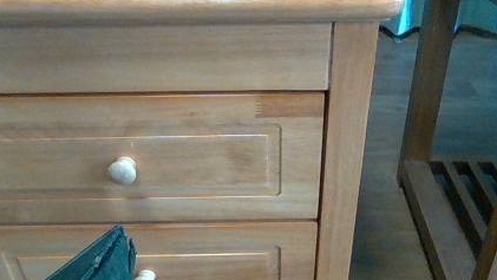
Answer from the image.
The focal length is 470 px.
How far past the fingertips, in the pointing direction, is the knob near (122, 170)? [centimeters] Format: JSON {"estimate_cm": 27.1}
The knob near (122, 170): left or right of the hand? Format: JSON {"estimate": "left"}
